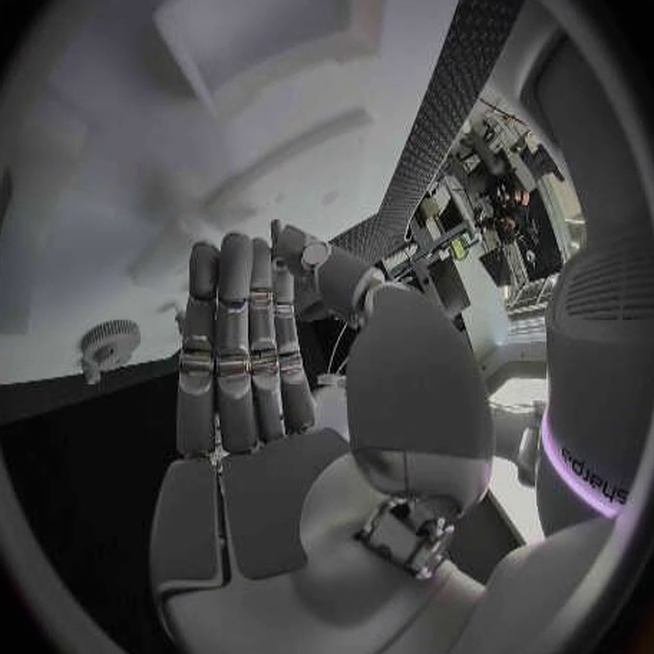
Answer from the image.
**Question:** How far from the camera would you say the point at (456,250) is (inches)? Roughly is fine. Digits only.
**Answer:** 45

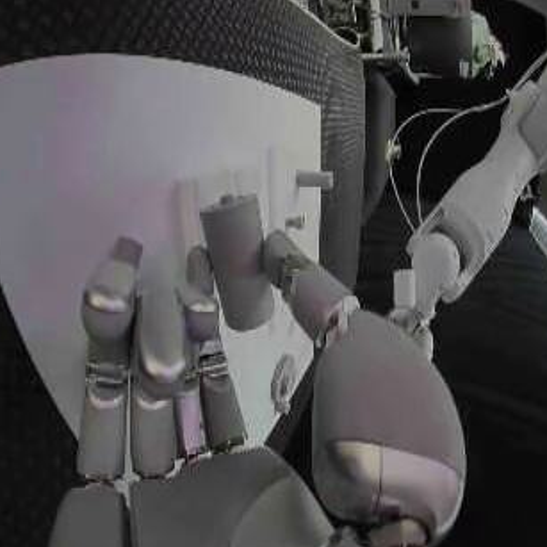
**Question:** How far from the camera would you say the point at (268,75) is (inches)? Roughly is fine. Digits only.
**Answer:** 9

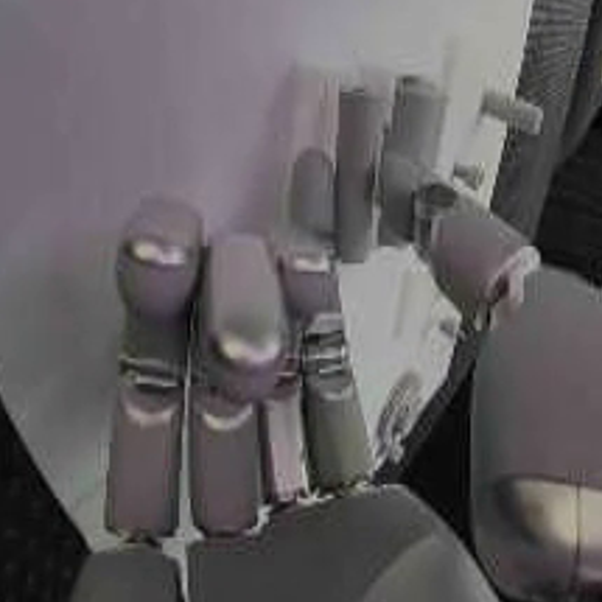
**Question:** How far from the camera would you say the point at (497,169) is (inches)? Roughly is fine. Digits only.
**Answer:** 12

